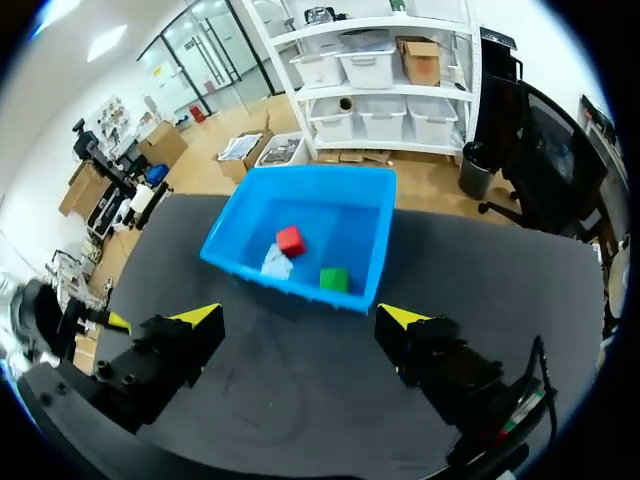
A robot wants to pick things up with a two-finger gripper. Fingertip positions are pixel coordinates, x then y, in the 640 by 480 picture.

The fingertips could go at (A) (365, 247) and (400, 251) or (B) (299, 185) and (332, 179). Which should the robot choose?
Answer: A

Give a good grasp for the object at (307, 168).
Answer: [[267, 297], [277, 273]]

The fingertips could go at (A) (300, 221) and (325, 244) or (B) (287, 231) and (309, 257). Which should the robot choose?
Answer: B

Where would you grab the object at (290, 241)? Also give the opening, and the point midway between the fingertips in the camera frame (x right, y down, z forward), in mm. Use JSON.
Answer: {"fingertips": [[277, 252], [312, 239]], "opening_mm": 53, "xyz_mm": [-20, 17, 296]}

